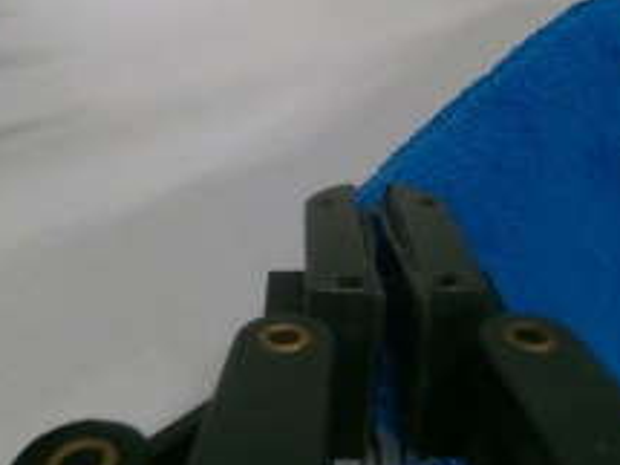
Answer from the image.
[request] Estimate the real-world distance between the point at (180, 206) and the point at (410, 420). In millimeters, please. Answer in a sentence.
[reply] The real-world distance between the point at (180, 206) and the point at (410, 420) is approximately 95 mm.
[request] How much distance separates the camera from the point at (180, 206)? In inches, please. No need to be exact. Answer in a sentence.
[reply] Measured from the camera, the point at (180, 206) is 6 in away.
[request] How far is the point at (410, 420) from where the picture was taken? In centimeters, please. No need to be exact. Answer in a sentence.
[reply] Relative to the camera, the point at (410, 420) sits at a depth of 8 cm.
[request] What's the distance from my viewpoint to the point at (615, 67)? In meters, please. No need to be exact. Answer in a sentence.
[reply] The depth of the point at (615, 67) is 0.16 m.
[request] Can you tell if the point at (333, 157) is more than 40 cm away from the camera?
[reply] no
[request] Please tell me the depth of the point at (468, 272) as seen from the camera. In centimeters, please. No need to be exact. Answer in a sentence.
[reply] The point at (468, 272) sits 8 cm from the camera.
